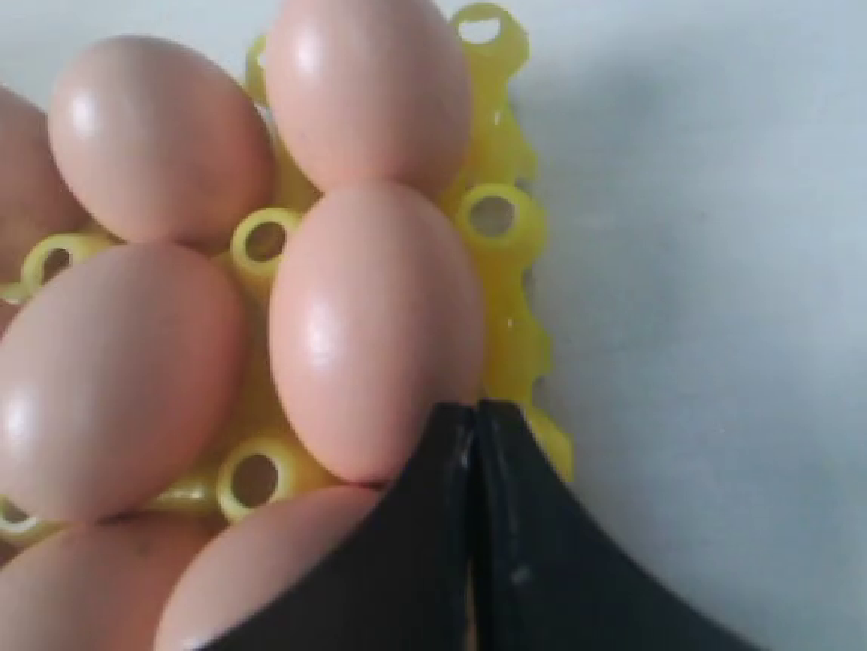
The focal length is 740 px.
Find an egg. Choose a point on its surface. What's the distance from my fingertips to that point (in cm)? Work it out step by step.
Where the fingertips would meet: at (478, 455), depth: about 12.0 cm
Egg: at (367, 76), depth: about 13.0 cm
Forward = object depth - fingertip depth = 13.0 - 12.0 = 1.0 cm
Right of the fingertips: about -1.9 cm
Down from the fingertips: about -6.3 cm
Distance = sqrt(forward^2 + right^2 + down^2) = sqrt(1.0^2 + (-1.9)^2 + (-6.3)^2) = 6.7 cm
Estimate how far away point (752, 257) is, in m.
0.187
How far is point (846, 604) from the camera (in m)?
0.162
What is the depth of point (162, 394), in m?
0.128
